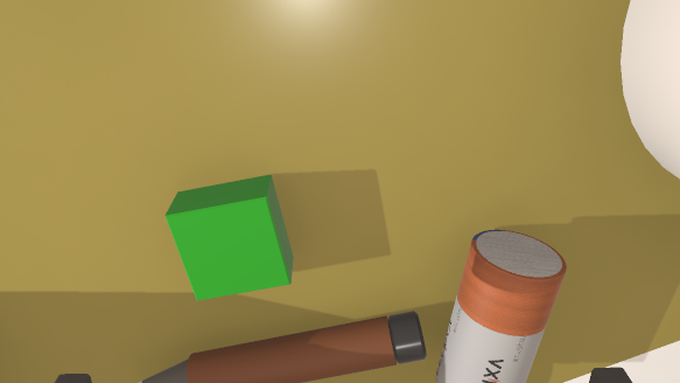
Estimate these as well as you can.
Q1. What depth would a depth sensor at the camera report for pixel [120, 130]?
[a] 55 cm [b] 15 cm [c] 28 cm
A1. [b] 15 cm

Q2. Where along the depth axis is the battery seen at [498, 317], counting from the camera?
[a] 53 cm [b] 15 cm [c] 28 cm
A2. [b] 15 cm

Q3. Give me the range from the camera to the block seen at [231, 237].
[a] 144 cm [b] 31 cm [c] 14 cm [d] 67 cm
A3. [c] 14 cm

